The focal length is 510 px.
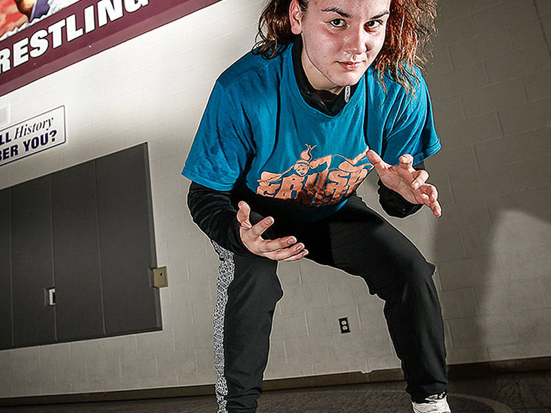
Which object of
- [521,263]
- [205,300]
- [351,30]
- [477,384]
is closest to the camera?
[351,30]

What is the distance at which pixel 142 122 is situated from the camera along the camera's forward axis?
4405mm

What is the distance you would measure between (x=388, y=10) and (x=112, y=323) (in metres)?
3.68

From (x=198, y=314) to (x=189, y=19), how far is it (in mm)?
2409

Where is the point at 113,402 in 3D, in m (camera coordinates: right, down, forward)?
(-1.26, 1.54, 4.07)

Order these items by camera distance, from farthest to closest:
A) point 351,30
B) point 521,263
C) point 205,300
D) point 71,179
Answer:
point 71,179 → point 205,300 → point 521,263 → point 351,30

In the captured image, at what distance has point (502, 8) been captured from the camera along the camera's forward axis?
3.23 metres

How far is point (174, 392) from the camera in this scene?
3879mm

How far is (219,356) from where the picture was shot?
4.05ft

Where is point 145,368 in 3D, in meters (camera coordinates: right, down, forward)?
(-1.01, 1.27, 4.06)

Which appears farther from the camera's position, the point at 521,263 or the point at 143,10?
the point at 143,10

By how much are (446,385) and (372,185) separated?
2313mm

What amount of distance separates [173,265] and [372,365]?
172 cm

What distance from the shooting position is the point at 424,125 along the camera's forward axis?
1.39 metres

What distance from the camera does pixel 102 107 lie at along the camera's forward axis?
184 inches

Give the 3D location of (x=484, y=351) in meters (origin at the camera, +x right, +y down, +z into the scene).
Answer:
(1.23, 0.85, 2.96)

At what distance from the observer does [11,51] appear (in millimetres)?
5150

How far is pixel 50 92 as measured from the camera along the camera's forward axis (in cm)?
504

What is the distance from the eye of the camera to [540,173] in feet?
9.74

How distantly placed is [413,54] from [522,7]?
2.30m

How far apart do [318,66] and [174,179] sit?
10.2 ft

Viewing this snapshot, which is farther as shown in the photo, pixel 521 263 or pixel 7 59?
pixel 7 59

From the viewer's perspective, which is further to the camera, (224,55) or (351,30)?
(224,55)
